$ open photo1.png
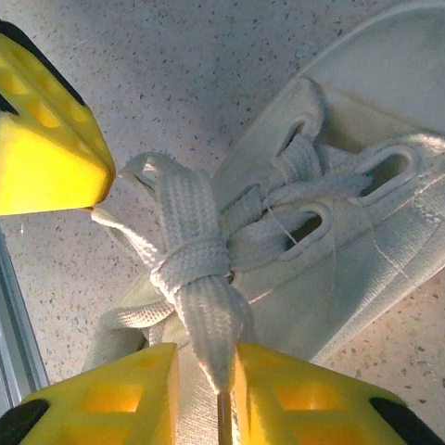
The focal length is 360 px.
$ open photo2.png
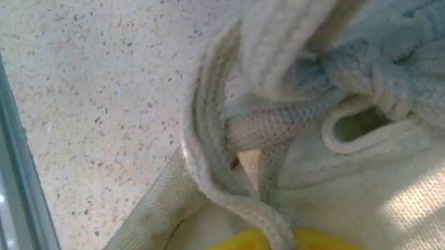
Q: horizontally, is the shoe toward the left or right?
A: Right
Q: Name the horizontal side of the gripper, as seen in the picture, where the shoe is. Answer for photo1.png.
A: Right
